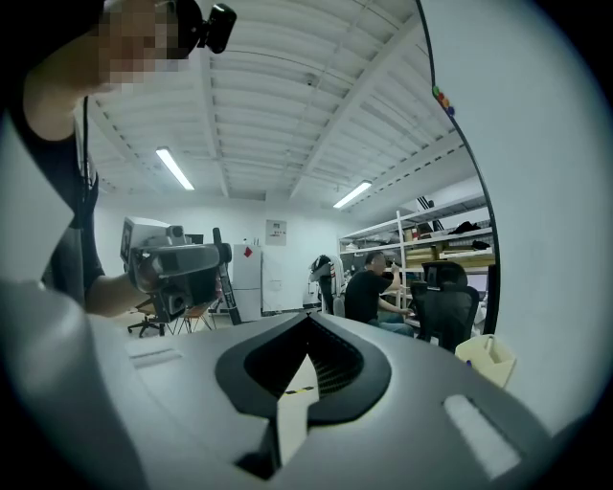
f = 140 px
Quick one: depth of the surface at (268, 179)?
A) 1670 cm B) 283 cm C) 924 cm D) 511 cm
B

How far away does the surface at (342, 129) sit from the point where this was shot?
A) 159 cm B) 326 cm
A

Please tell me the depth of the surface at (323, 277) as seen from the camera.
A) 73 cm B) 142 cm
B

